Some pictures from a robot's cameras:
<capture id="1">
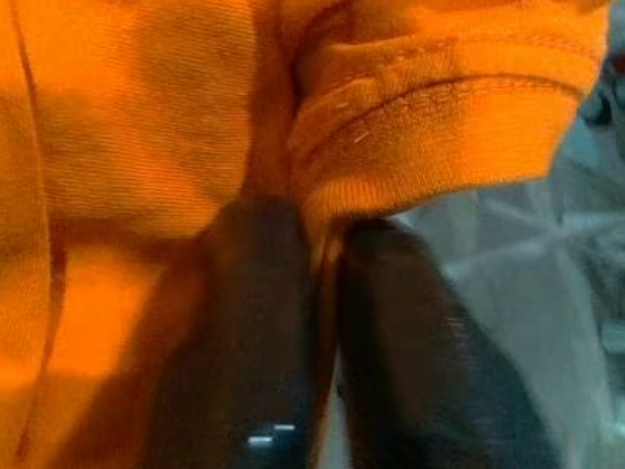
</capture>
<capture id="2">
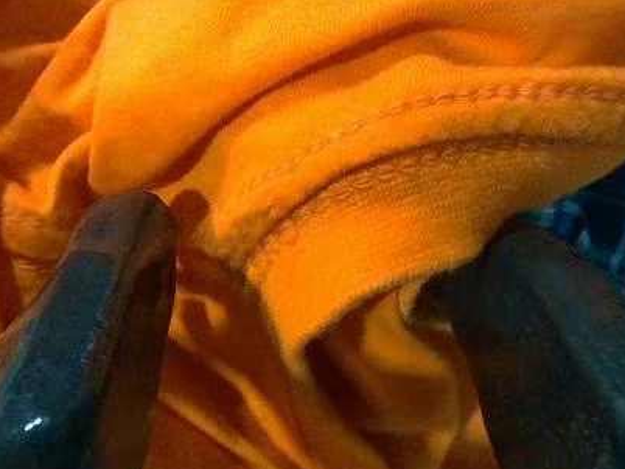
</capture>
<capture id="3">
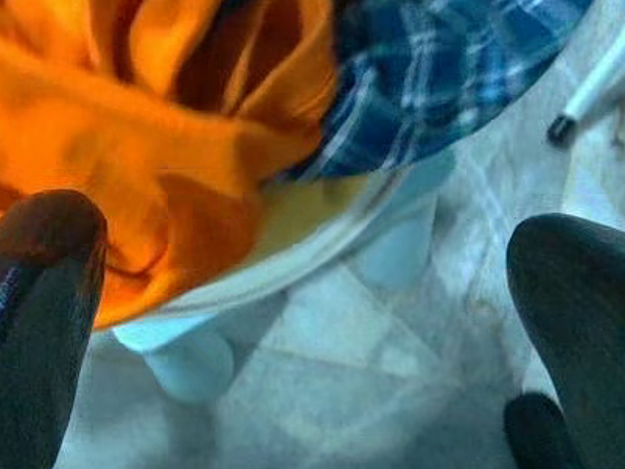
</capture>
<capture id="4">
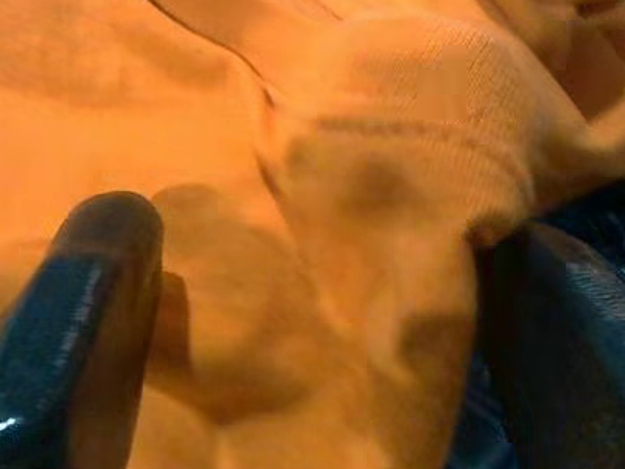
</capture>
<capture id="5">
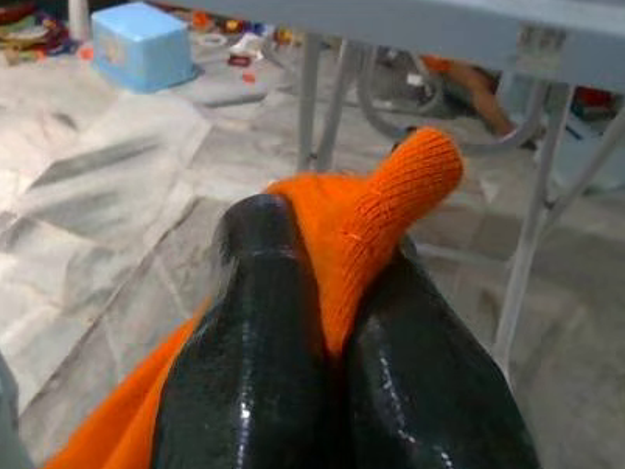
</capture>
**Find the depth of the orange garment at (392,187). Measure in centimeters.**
around 7 centimetres

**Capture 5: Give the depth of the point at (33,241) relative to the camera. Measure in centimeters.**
around 125 centimetres

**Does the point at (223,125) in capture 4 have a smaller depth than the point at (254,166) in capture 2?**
no

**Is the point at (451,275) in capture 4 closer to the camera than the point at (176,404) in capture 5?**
no

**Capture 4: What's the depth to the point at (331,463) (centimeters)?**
around 10 centimetres

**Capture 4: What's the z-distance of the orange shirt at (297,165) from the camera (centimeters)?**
around 10 centimetres

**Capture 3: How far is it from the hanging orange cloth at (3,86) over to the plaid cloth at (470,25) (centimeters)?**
around 10 centimetres

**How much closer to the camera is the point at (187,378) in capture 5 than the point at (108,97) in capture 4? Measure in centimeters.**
6 centimetres

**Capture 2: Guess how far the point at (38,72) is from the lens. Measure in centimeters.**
around 10 centimetres

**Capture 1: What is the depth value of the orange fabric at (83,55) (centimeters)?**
around 8 centimetres

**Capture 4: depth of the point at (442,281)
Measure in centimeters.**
around 8 centimetres

